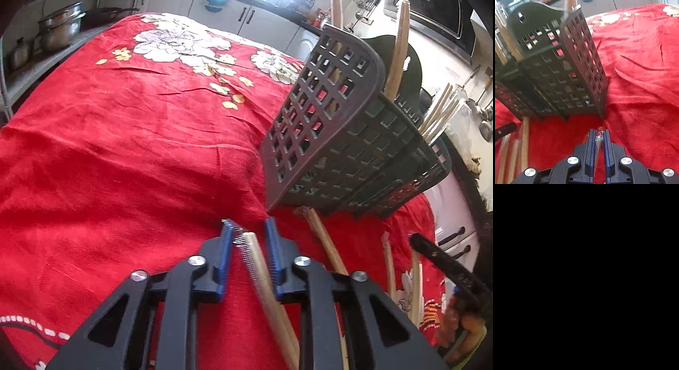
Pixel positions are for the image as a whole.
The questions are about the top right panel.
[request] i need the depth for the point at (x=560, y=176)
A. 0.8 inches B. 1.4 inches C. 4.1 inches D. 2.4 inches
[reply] D
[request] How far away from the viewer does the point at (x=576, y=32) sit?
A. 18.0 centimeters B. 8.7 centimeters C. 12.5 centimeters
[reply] C
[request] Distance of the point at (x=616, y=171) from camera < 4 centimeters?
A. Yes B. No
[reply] B
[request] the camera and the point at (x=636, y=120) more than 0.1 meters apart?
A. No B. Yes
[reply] B
